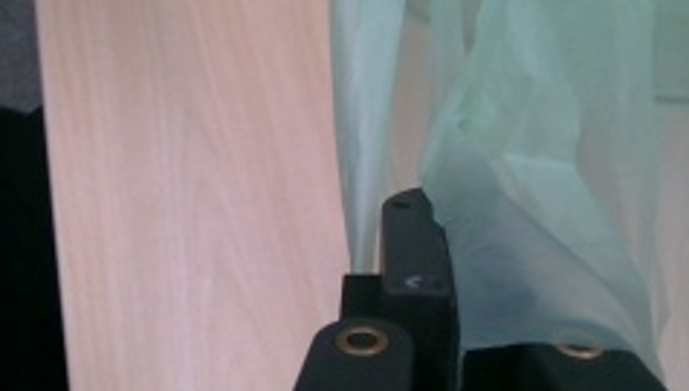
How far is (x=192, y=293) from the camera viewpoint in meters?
0.273

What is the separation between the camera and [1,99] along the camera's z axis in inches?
43.84

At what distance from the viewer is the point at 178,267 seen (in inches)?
10.95

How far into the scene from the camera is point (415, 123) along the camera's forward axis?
295 mm

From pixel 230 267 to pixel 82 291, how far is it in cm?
6.4

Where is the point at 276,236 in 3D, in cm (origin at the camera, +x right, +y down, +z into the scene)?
(-3.0, 1.8, 28.2)

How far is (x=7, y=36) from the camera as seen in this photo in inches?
45.95

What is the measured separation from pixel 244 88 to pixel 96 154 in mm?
77

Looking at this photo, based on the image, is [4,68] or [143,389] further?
[4,68]

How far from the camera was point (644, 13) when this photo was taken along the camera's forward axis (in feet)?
0.820

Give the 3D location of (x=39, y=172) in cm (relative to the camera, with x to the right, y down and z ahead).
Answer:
(-19.8, -1.5, 41.5)

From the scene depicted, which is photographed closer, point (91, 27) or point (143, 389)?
point (143, 389)

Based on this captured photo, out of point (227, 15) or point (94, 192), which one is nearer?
point (94, 192)

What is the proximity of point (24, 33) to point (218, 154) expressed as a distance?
1.051 meters

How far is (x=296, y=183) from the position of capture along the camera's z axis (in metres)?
0.291

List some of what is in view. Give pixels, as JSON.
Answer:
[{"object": "thin pale green plastic bag", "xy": [658, 62]}]

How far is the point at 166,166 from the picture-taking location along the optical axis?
0.298 meters

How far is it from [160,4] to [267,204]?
13.1 centimetres
